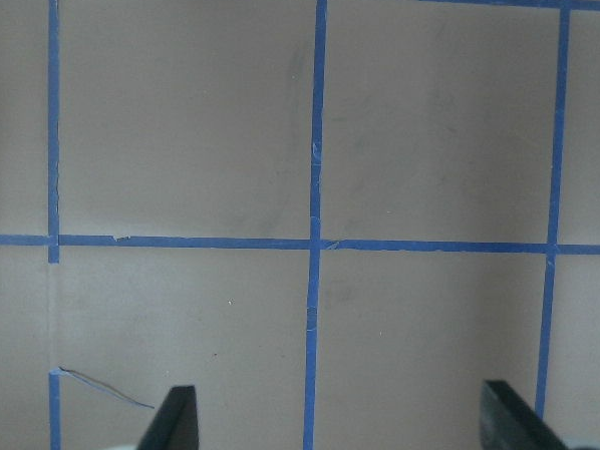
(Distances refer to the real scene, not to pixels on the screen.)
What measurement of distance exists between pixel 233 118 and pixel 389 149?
15.2cm

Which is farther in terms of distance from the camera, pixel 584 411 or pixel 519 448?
pixel 584 411

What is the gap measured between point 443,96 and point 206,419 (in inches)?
15.41

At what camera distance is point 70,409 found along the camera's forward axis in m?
0.451

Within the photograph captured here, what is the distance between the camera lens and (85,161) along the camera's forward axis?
1.425ft

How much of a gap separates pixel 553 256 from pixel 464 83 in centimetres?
19.5

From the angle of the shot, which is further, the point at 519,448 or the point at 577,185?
the point at 577,185

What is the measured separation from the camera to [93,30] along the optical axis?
1.398 ft

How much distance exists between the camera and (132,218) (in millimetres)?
441

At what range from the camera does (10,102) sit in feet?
1.399

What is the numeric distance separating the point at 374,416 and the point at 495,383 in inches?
14.15

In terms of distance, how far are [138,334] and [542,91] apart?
1.501ft

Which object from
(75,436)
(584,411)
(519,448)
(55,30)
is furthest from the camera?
(584,411)

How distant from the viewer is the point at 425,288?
0.463 meters

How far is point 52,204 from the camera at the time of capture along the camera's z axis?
0.435 metres

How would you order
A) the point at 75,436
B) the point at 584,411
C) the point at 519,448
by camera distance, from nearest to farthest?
1. the point at 519,448
2. the point at 75,436
3. the point at 584,411

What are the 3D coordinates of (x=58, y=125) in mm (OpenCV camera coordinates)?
(-223, -92, 431)

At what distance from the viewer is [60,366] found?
1.467 ft

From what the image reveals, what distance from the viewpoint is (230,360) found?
0.457 metres

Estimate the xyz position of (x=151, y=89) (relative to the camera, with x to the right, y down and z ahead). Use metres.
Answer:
(-0.138, -0.126, 0.433)

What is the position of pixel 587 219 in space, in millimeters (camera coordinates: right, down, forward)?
(289, -5, 468)

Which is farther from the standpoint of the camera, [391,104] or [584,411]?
[584,411]

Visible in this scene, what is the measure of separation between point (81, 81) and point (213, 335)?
10.52 inches
